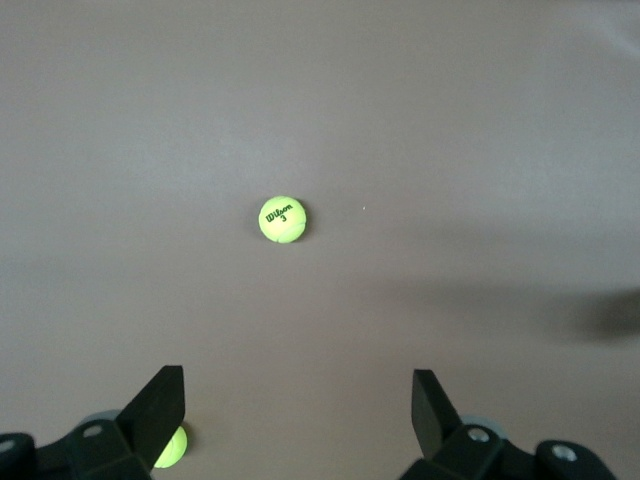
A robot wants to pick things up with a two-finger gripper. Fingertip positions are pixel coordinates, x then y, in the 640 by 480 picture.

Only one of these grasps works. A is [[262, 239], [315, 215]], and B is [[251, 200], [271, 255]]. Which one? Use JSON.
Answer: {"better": "A", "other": "slips"}

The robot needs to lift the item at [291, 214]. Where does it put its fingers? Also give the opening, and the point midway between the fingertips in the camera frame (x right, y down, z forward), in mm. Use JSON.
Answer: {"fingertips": [[273, 192], [294, 246]], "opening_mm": 87, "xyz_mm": [-58, -37, 576]}

